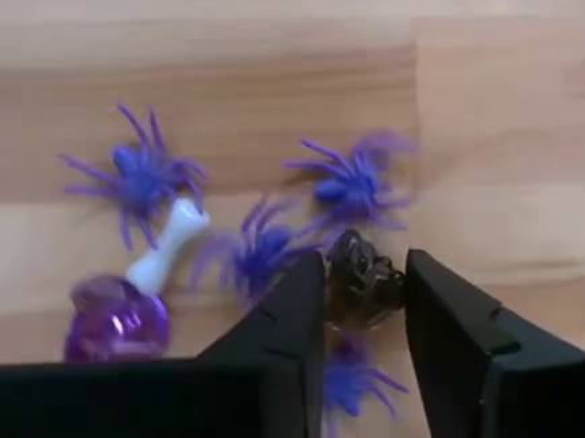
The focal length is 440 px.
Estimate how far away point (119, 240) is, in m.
0.109
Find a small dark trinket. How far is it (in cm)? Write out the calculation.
Position in the image: (364, 280)
Edge pixels: (363, 328), (367, 242)
Size in the image = √((367 − 363)² + (328 − 242)²) = 86 px
Actual size ≈ 2.2 cm
Depth = focal length × actual size / size in the image = 440 × 2.2 / 86 = 11.3 cm
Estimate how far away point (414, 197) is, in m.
0.113
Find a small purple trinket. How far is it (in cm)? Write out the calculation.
Position in the image: (117, 328)
Edge pixels: (73, 318), (167, 318)
Size in the image = 167 − 73 = 94 px
Actual size ≈ 2.4 cm
Depth = focal length × actual size / size in the image = 440 × 2.4 / 94 = 11.2 cm
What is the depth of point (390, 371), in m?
0.116
